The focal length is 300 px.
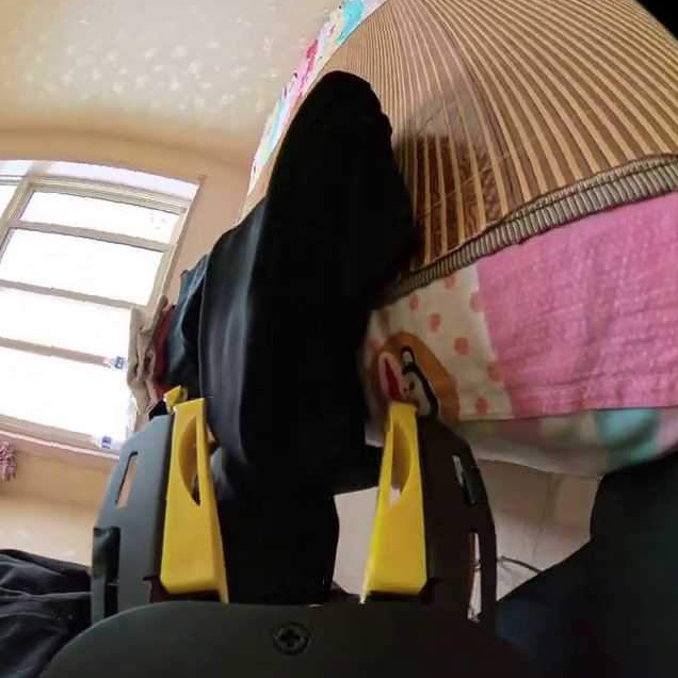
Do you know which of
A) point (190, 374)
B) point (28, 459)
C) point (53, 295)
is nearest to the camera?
point (190, 374)

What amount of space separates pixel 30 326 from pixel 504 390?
250.4 centimetres

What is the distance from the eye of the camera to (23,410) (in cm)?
123.7

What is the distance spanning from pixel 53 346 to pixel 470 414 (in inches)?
92.14

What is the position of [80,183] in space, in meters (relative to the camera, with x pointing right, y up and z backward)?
(-1.901, 1.381, -1.668)

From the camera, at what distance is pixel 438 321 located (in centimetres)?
18.1

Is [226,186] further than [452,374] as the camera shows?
Yes

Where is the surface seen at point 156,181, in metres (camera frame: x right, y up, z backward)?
(-1.284, 1.267, -1.871)

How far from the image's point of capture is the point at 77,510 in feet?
3.791

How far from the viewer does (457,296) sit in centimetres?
16.7

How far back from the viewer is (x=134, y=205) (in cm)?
194.1

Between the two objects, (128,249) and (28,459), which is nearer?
(28,459)

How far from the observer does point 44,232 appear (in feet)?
4.981

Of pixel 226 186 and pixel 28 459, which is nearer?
pixel 28 459

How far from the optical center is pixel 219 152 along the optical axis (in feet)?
6.595

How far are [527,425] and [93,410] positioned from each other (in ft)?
7.290

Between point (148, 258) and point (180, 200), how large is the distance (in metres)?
0.533

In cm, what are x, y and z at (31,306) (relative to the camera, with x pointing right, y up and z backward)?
(-209.2, 38.8, -139.5)

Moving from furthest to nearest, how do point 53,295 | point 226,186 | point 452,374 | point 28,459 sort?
1. point 226,186
2. point 53,295
3. point 28,459
4. point 452,374

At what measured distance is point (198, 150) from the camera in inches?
77.75

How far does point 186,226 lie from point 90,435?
1577mm

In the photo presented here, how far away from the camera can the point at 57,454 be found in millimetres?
1201

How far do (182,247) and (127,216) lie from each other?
2.203 ft
